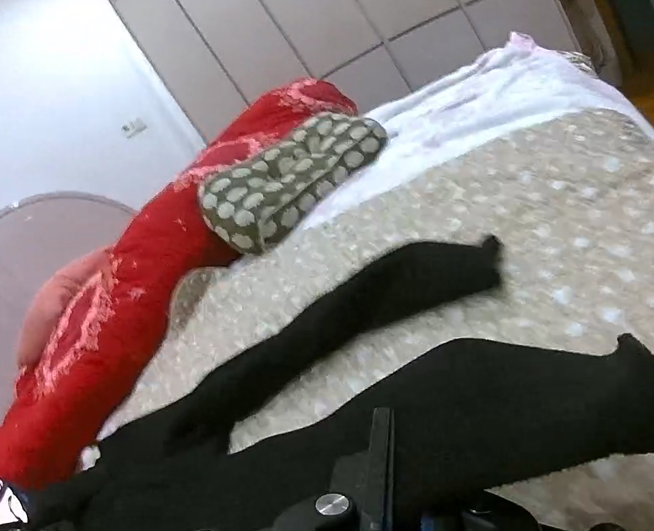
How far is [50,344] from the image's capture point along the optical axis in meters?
0.838

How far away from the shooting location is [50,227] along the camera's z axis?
1513mm

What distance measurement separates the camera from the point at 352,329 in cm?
34.4

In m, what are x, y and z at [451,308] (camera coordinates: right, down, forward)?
(0.095, 0.032, 0.310)

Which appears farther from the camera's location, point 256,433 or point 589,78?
point 589,78

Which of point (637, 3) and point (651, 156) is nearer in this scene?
point (651, 156)

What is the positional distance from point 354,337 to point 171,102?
2497mm

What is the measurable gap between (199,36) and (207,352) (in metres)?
2.176

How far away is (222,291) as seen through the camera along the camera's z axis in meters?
0.702

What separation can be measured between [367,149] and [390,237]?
43.6 cm

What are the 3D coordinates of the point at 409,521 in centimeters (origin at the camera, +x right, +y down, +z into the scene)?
(1.6, 5.4, 7.5)

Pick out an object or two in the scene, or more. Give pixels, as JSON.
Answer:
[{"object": "pants", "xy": [526, 410]}]

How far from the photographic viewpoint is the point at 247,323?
533mm

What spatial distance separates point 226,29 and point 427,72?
1.125 meters

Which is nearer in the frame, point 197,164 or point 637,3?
point 197,164

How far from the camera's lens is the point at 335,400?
1.016 ft

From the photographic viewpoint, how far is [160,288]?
741 mm

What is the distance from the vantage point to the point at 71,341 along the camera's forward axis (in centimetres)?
73.3
